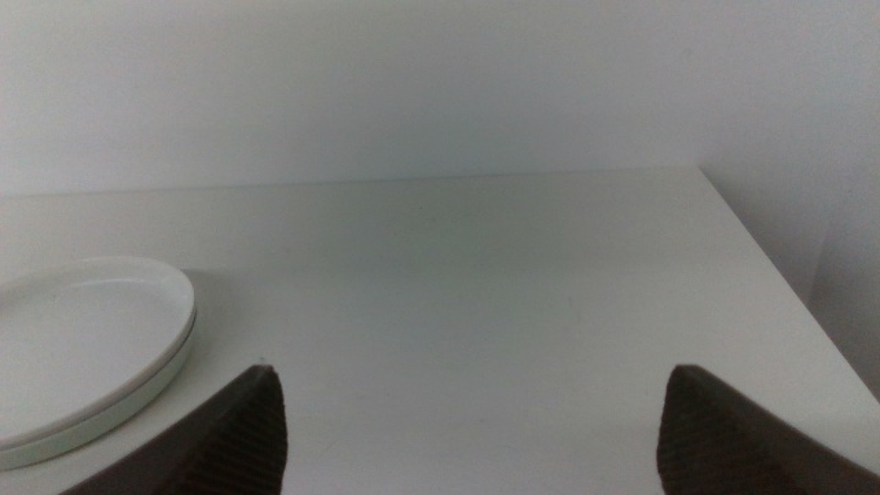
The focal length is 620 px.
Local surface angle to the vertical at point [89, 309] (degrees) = 87
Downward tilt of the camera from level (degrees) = 30
